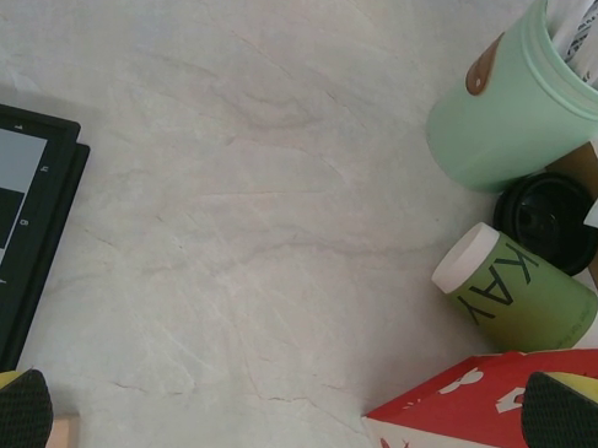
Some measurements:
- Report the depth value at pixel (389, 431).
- 32.5 centimetres
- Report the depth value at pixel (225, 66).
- 42.2 centimetres
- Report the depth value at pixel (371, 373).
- 37.4 centimetres
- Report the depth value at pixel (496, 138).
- 37.6 centimetres
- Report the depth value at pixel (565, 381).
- 8.6 centimetres
